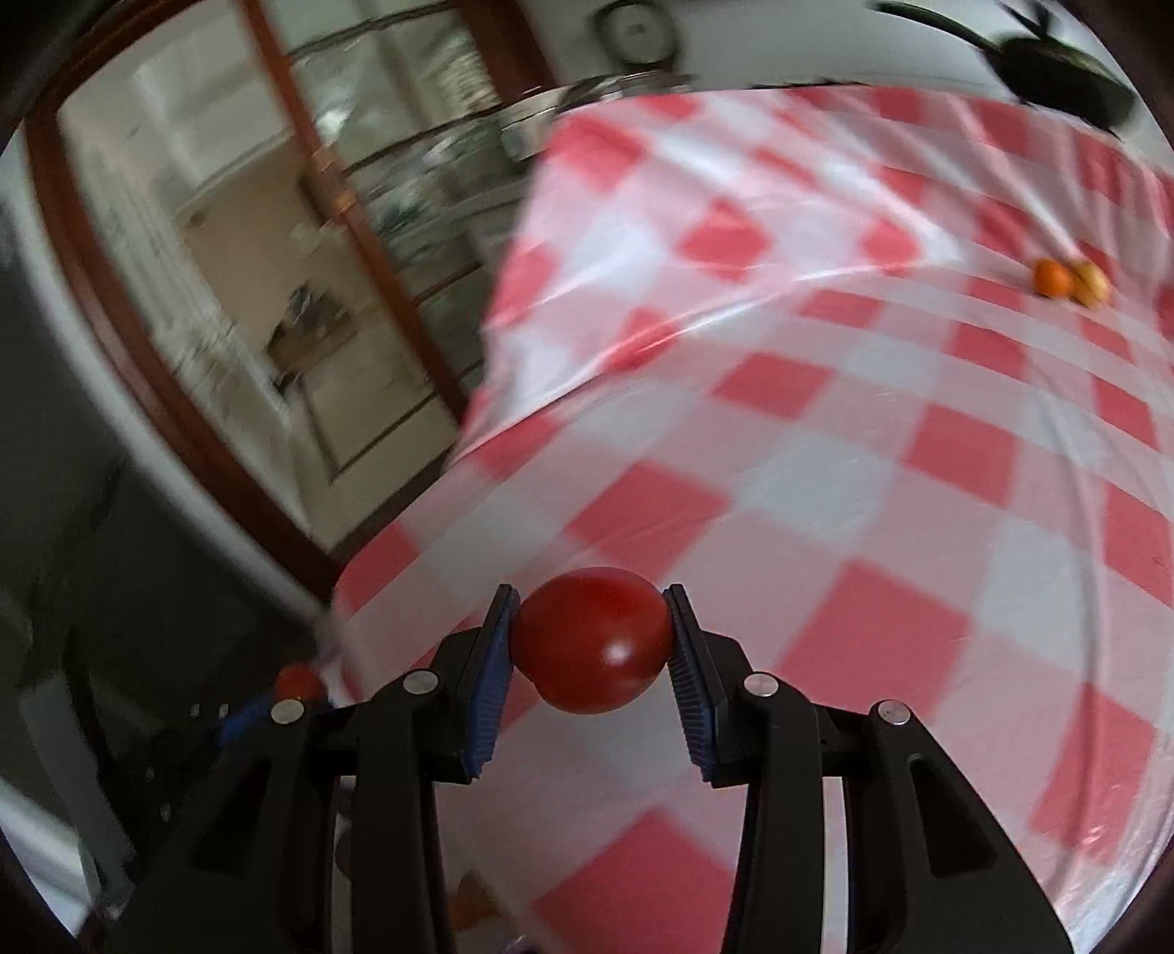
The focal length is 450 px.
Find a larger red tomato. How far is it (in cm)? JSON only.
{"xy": [593, 634], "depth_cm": 9.4}
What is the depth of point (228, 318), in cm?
227.8
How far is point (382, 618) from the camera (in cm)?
20.4
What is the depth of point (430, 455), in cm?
171.7
